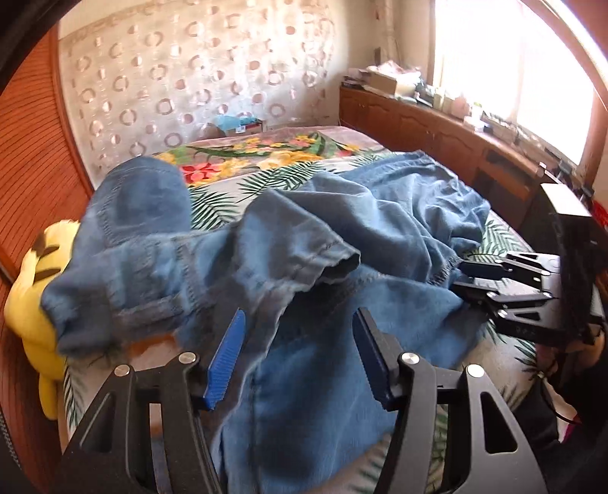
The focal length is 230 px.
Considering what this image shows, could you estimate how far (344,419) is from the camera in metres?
0.104

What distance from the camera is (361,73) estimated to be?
4.804ft

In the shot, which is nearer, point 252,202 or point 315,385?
point 315,385

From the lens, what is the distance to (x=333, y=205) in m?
0.204

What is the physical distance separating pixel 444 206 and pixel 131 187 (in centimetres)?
44.9

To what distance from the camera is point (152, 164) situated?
0.274 metres

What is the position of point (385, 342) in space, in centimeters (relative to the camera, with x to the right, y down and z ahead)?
(3.4, 3.4, 8.3)

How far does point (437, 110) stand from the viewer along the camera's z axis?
1.166 meters

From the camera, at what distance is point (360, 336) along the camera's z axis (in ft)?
0.317

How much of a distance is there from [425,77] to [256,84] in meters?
1.360

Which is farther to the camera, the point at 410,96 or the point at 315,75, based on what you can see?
the point at 315,75

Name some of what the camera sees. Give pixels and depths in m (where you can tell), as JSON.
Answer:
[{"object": "wooden cabinet", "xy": [436, 129], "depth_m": 1.101}, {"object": "yellow plush toy", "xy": [27, 304]}]

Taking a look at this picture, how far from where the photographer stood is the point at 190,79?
4.062 ft

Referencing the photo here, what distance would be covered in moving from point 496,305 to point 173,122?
6.546 ft

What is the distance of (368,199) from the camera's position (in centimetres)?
22.5

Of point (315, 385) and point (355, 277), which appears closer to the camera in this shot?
point (315, 385)

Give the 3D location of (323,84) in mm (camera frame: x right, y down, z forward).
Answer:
(223, -1466, 1623)

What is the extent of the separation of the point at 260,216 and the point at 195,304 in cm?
8.9
